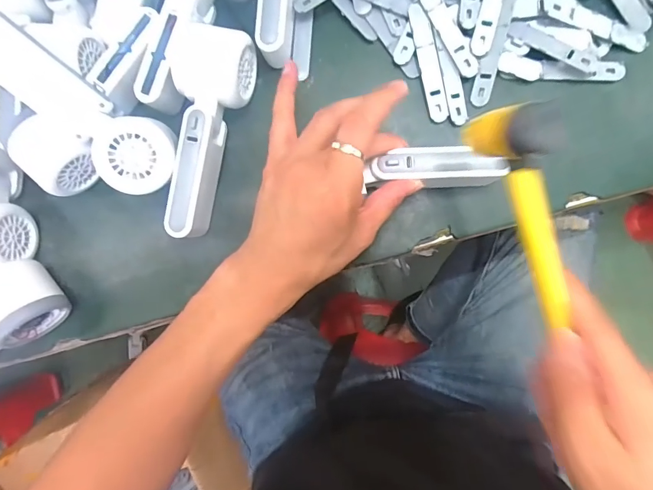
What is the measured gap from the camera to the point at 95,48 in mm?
340

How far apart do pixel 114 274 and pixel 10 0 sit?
23.3 centimetres

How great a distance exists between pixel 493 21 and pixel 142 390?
370 millimetres

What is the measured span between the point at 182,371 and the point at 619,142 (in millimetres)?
378

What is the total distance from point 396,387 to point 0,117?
1.518 feet

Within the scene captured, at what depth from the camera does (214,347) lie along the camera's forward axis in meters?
0.273

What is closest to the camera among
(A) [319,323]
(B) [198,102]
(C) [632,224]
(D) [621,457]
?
(D) [621,457]

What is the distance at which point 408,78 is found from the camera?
34.4 centimetres

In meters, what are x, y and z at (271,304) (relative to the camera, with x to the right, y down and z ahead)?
(-0.038, 0.041, 0.280)

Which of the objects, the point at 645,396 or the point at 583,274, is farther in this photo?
the point at 583,274

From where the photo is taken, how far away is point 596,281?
1088mm

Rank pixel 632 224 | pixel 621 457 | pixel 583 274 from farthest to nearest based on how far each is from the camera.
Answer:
pixel 632 224
pixel 583 274
pixel 621 457

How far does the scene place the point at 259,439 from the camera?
0.507m

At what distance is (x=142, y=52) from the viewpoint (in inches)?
12.86

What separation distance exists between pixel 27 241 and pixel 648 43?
541 millimetres

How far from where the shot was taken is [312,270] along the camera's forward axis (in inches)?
11.12

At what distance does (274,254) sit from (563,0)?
0.966 ft

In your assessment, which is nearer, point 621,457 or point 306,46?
point 621,457

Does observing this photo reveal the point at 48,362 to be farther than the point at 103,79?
Yes

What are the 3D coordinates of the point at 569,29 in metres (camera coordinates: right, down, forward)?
(0.191, -0.170, 0.322)

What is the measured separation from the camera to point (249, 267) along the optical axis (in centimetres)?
28.0

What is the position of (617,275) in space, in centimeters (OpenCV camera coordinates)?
(76.1, 7.9, 106.8)

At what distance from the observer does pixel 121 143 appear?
0.304 metres
